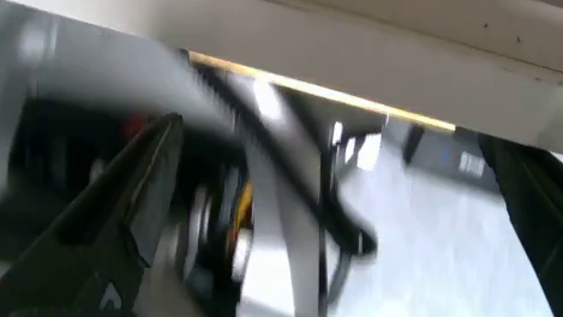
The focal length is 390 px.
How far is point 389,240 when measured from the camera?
0.77m

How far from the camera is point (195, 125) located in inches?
18.02

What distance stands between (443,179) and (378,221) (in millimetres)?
149

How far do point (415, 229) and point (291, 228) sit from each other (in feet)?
1.16

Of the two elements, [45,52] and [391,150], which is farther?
[391,150]

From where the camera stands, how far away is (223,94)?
42.6 cm

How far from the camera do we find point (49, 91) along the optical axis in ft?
1.53

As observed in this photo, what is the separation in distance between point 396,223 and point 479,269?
0.19 m

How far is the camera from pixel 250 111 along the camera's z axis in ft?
1.41

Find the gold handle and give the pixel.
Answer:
(334, 95)

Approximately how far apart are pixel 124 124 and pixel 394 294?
643 mm

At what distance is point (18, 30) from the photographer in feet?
1.44

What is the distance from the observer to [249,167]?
459mm

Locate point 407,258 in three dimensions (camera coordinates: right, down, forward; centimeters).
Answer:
(25.3, 20.0, 78.0)

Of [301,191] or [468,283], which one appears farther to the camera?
[468,283]

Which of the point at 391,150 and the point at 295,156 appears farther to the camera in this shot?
the point at 391,150

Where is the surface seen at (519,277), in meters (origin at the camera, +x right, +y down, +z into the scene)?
(0.467, 0.235, 0.750)

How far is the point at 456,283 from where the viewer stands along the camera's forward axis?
2.564ft
